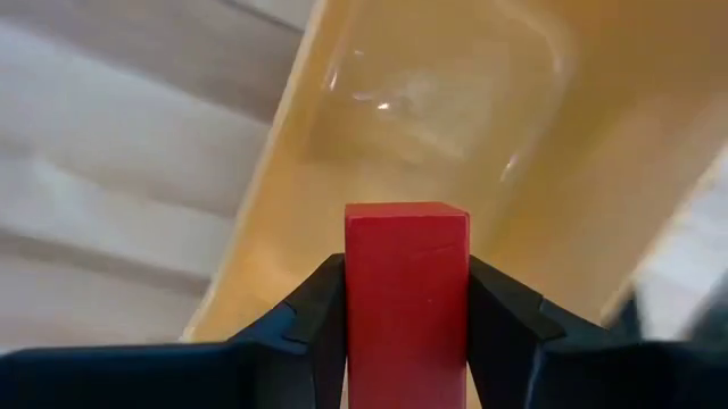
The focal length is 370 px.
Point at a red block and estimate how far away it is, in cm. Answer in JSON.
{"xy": [407, 251], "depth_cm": 8.4}
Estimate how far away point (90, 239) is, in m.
0.177
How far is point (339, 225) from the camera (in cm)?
19.4
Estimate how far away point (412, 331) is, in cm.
8.7
